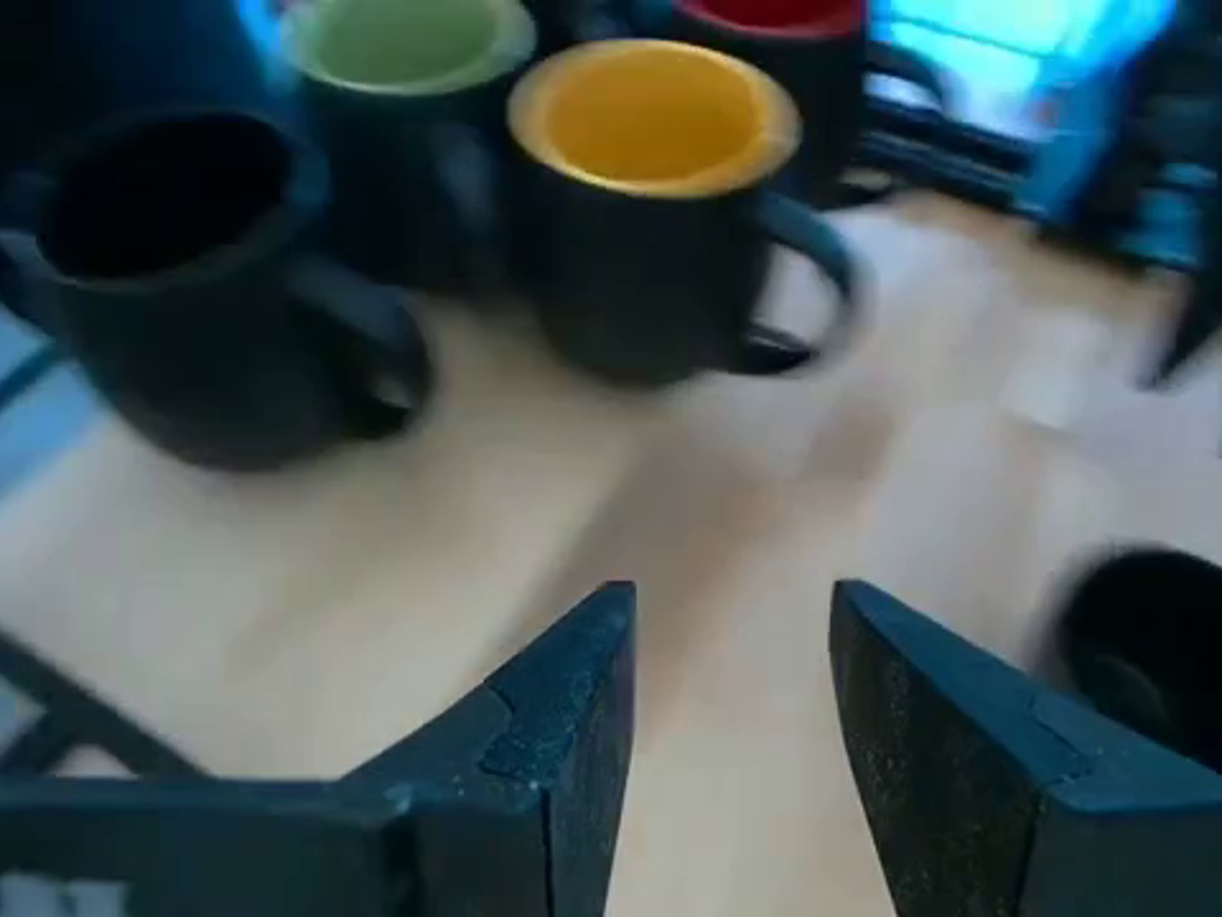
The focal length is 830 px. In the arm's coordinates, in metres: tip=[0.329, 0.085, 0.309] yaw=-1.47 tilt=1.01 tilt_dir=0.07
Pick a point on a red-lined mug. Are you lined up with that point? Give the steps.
Red-lined mug: at (803, 39)
Spot straight below the gripper: below the picture
Gap right in the picture: about 0.048 m
Gap up in the picture: about 0.267 m
Picture right, in the arm's axes = (cos(yaw), sin(yaw)) = (cos(-1.47), sin(-1.47)) = (0.101, -0.995)
Picture up, in the arm's axes = (-sin(yaw), cos(yaw)) = (0.995, 0.101)
Move = gap right * picture right + gap up * picture up = 0.048 * (0.101, -0.995) + 0.267 * (0.995, 0.101) = (0.271, -0.021) m
New position = tip + move = (0.329, 0.085) + (0.271, -0.021) = (0.600, 0.064) m
Distance to move = sqrt(0.271^2 + (-0.021)^2) = 0.272 m
Lined up (within 0.02 m)? 0.272 >= 0.02, so no
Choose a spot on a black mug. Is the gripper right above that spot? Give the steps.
Black mug: at (253, 368)
Spot straight below the gripper: below the picture
Gap right in the picture: about -0.131 m
Gap up in the picture: about 0.129 m
Picture right, in the arm's axes = (cos(yaw), sin(yaw)) = (cos(-1.47), sin(-1.47)) = (0.101, -0.995)
Picture up, in the arm's axes = (-sin(yaw), cos(yaw)) = (0.995, 0.101)
Move = gap right * picture right + gap up * picture up = -0.131 * (0.101, -0.995) + 0.129 * (0.995, 0.101) = (0.115, 0.143) m
New position = tip + move = (0.329, 0.085) + (0.115, 0.143) = (0.444, 0.228) m
Distance to move = sqrt(0.115^2 + 0.143^2) = 0.184 m
Lined up (within 0.02 m)? 0.184 >= 0.02, so no
